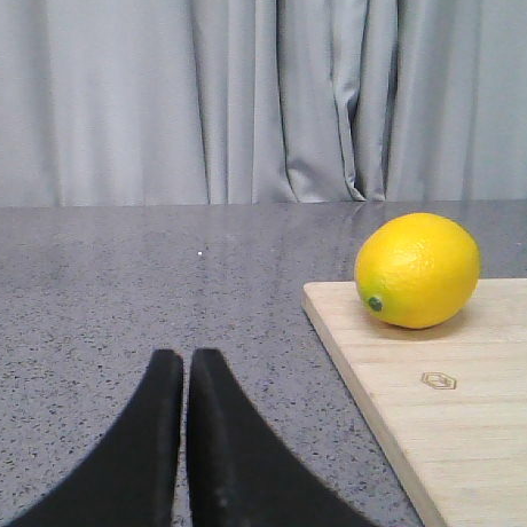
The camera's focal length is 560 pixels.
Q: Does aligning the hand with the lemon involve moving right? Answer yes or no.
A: yes
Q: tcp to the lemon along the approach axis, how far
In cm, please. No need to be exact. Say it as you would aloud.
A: twenty centimetres
